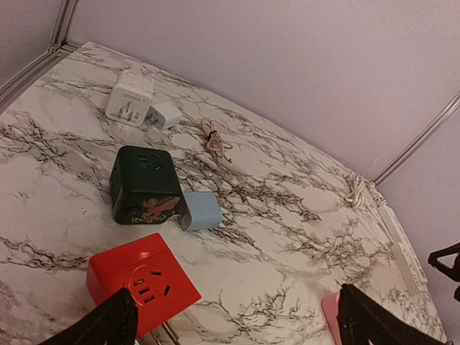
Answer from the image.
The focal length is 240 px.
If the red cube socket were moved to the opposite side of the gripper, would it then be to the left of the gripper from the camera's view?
No
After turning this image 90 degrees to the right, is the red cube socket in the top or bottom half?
Top
